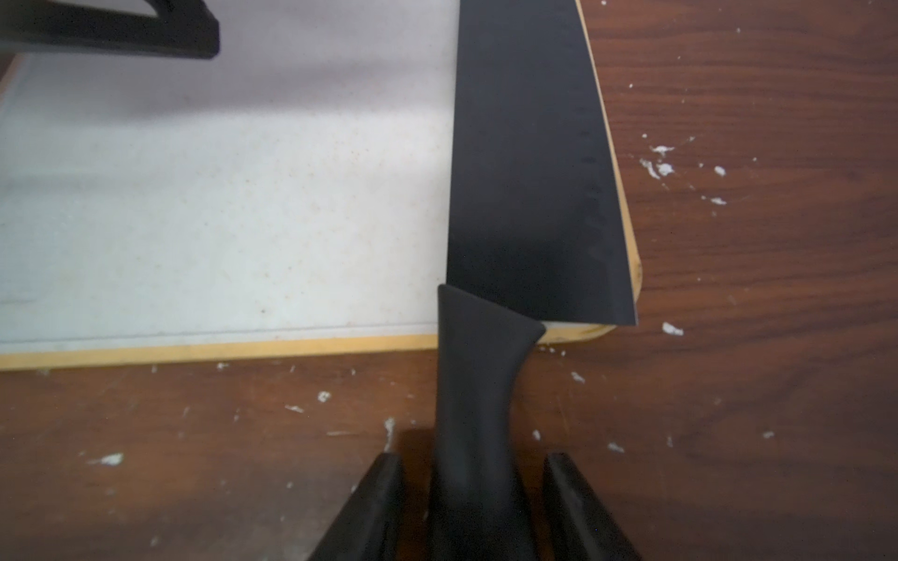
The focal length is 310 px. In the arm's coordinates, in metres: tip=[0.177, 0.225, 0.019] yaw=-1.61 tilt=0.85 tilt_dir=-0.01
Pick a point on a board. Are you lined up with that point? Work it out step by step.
Board: pixel (219, 218)
Going straight down, the gripper lands at: (458, 460)
Error right in the picture ≈ -0.098 m
Error up in the picture ≈ 0.079 m
Picture right, in the arm's axes = (cos(yaw), sin(yaw)) = (cos(-1.61), sin(-1.61)) = (-0.039, -0.999)
Picture up, in the arm's axes = (-sin(yaw), cos(yaw)) = (0.999, -0.039)
Move = error right · picture right + error up · picture up = -0.098 · (-0.039, -0.999) + 0.079 · (0.999, -0.039) = (0.083, 0.095) m
New position = tip + move = (0.177, 0.225) + (0.083, 0.095) = (0.260, 0.320) m
Length of the move = √(0.083² + 0.095²) = 0.126 m
Lined up (within 0.02 m)? 0.126 ≥ 0.02, so no
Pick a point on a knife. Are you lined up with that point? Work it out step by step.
Knife: pixel (529, 170)
Going straight down, the gripper lands at: (458, 460)
Error right in the picture ≈ 0.029 m
Error up in the picture ≈ 0.104 m
Picture right, in the arm's axes = (cos(yaw), sin(yaw)) = (cos(-1.61), sin(-1.61)) = (-0.039, -0.999)
Picture up, in the arm's axes = (-sin(yaw), cos(yaw)) = (0.999, -0.039)
Move = error right · picture right + error up · picture up = 0.029 · (-0.039, -0.999) + 0.104 · (0.999, -0.039) = (0.103, -0.033) m
New position = tip + move = (0.177, 0.225) + (0.103, -0.033) = (0.280, 0.192) m
Length of the move = √(0.103² + (-0.033)²) = 0.108 m
Lined up (within 0.02 m)? 0.108 ≥ 0.02, so no
